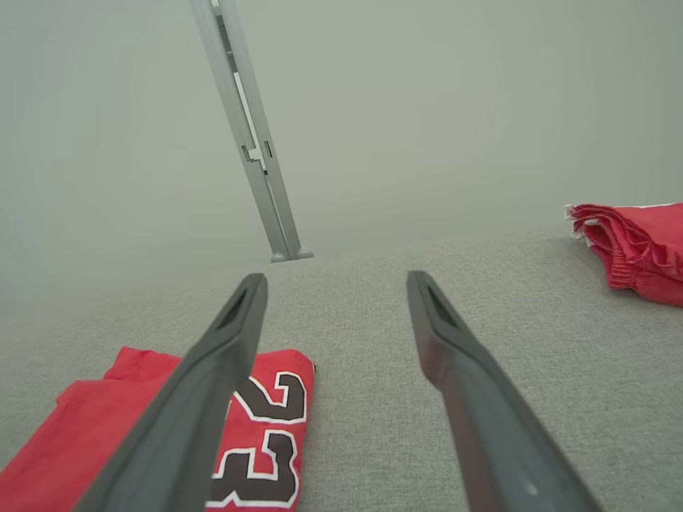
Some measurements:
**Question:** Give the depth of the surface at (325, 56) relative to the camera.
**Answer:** I'd estimate 66.5 centimeters.

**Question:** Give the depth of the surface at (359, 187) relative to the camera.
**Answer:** I'd estimate 77.2 centimeters.

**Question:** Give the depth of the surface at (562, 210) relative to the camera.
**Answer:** I'd estimate 77.5 centimeters.

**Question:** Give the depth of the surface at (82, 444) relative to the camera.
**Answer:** I'd estimate 22.0 centimeters.

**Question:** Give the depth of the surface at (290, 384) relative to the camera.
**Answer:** I'd estimate 24.6 centimeters.

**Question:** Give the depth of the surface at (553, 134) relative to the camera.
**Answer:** I'd estimate 71.0 centimeters.

